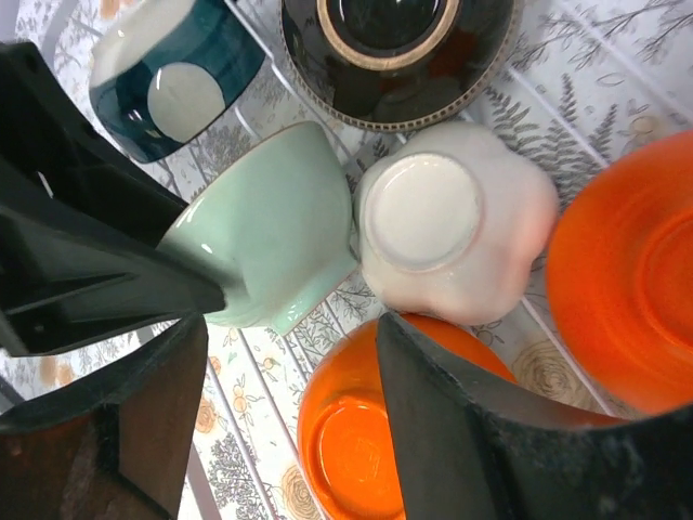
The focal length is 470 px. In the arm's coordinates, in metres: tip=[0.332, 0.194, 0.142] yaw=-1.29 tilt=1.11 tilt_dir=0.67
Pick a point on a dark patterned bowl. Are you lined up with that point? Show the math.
Dark patterned bowl: pixel (395, 60)
Spot straight below the gripper: (446, 318)
Gap right in the picture ≈ 0.019 m, after correcting for the viewing angle (in raw pixels, the point is left of the landing spot)
Gap up in the picture ≈ 0.100 m
Picture right, in the arm's axes = (cos(yaw), sin(yaw)) = (cos(-1.29), sin(-1.29)) = (0.277, -0.961)
Picture up, in the arm's axes = (-sin(yaw), cos(yaw)) = (0.961, 0.277)
Move = gap right * picture right + gap up * picture up = 0.019 * (0.277, -0.961) + 0.100 * (0.961, 0.277) = (0.101, 0.009) m
Target = tip + move = (0.332, 0.194) + (0.101, 0.009) = (0.433, 0.203) m
Distance to move = sqrt(0.101^2 + 0.009^2) = 0.101 m
Lined up (within 0.02 m)? 0.101 >= 0.02, so no
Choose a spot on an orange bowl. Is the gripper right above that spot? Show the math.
Orange bowl: pixel (344, 432)
Spot straight below the gripper: (446, 318)
Gap right in the picture ≈ -0.016 m
Gap up in the picture ≈ -0.047 m
Picture right, in the arm's axes = (cos(yaw), sin(yaw)) = (cos(-1.29), sin(-1.29)) = (0.277, -0.961)
Picture up, in the arm's axes = (-sin(yaw), cos(yaw)) = (0.961, 0.277)
Move = gap right * picture right + gap up * picture up = -0.016 * (0.277, -0.961) + (-0.047) * (0.961, 0.277) = (-0.050, 0.002) m
Target = tip + move = (0.332, 0.194) + (-0.050, 0.002) = (0.282, 0.196) m
Distance to move = sqrt((-0.050)^2 + 0.002^2) = 0.050 m
Lined up (within 0.02 m)? 0.050 >= 0.02, so no
